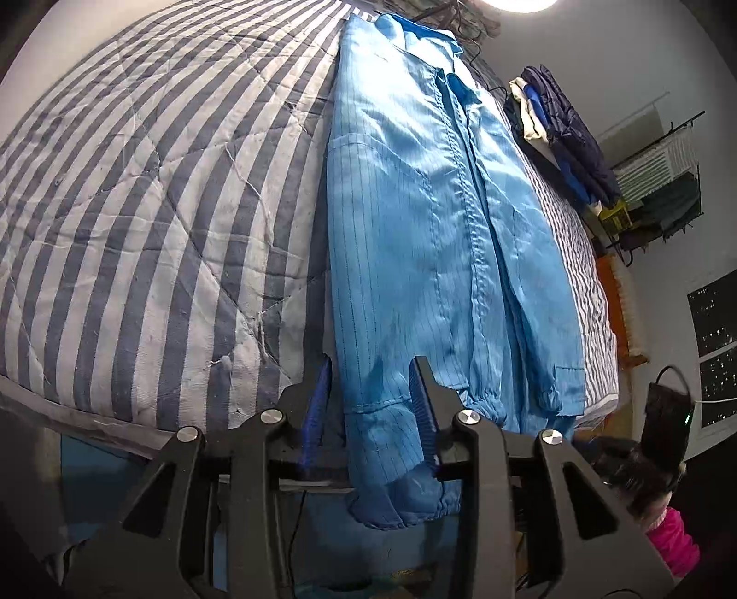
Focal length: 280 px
Please determine whether the large blue coat @ <428, 240> is closer to the camera than the striped quilt @ <137, 194>. Return JSON. Answer: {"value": false}
Estimate depth: the surface at <253, 350>. In cm, please. Return JSON. Answer: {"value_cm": 12.0}
Depth reading at the surface at <318, 289>? In cm, please. Return JSON. Answer: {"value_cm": 14.7}
What is the range offset of the surface at <395, 125> behind the surface at <181, 186>? In cm, please. Return JSON. Answer: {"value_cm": 9.0}
How far away does the surface at <410, 341> sit from the point where this was shot? In cm, please. Return JSON. Answer: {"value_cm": 14.9}
Measured from the camera, is the surface at <466, 394> farther than the surface at <301, 458>? Return JSON. Answer: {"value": true}
